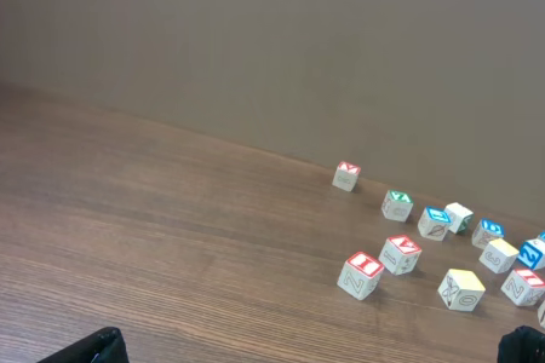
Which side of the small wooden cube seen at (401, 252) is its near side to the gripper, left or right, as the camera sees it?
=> left
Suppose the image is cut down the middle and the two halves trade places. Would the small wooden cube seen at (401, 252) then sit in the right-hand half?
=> no
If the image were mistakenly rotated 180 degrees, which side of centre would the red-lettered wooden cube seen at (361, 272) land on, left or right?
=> left
